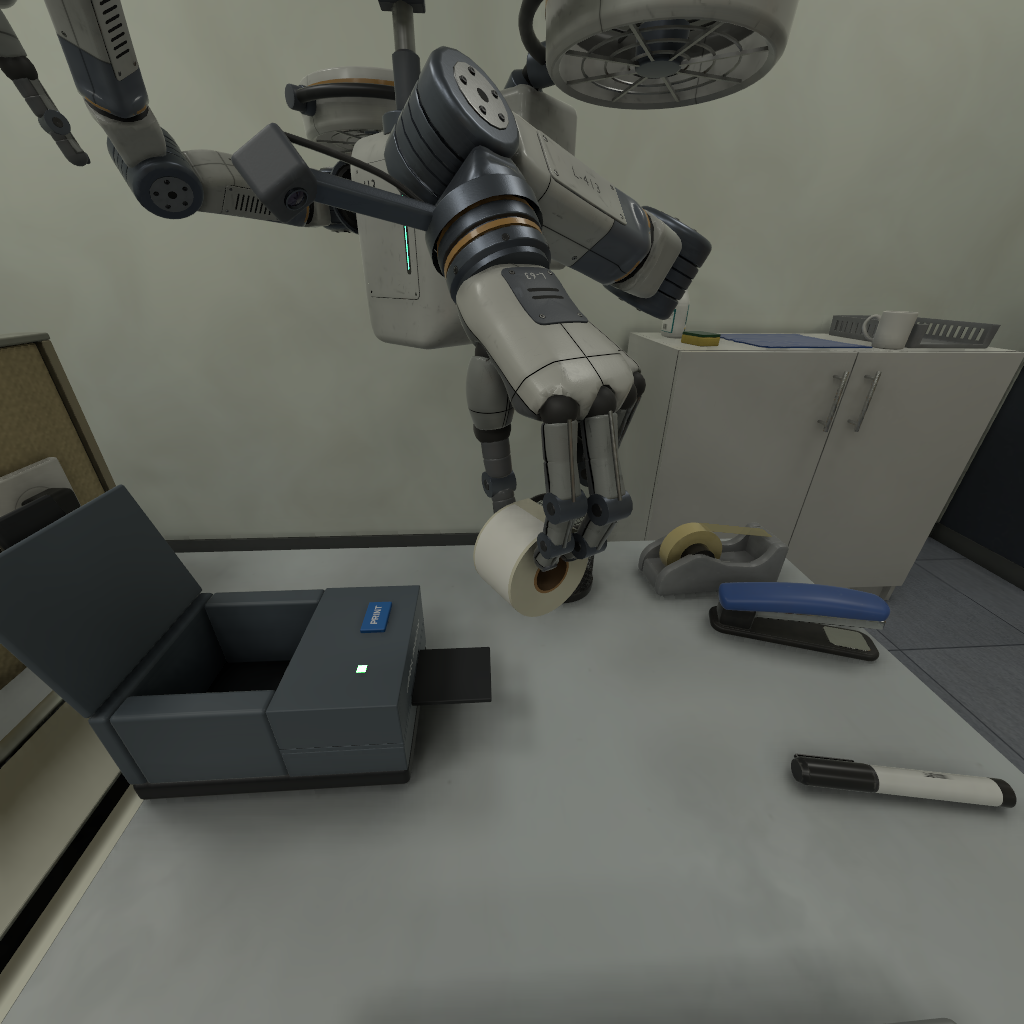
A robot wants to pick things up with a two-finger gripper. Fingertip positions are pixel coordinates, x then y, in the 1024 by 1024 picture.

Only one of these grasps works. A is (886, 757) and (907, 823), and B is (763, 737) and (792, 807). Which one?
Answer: A

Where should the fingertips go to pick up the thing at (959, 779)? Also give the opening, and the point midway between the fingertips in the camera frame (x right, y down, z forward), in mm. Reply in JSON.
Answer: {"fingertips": [[880, 763], [914, 815]], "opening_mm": 36, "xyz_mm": [269, 193, 308]}

